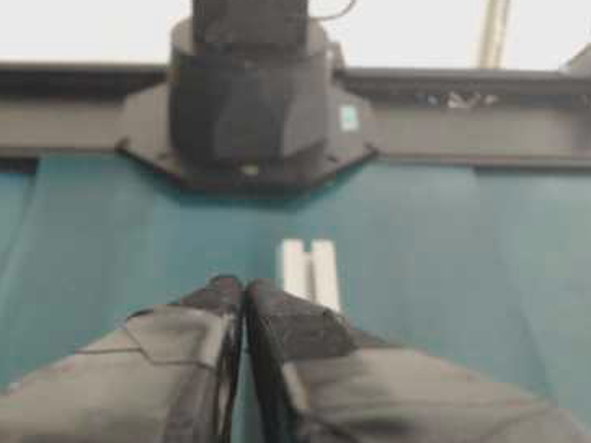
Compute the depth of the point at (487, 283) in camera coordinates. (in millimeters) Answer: 670 millimeters.
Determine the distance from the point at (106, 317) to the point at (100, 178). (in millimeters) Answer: 183 millimeters.
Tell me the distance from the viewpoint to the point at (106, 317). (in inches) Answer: 24.3 inches.
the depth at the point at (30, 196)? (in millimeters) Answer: 760 millimeters.
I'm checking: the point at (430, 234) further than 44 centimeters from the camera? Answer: Yep.
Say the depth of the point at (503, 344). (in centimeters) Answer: 61.2 centimeters.
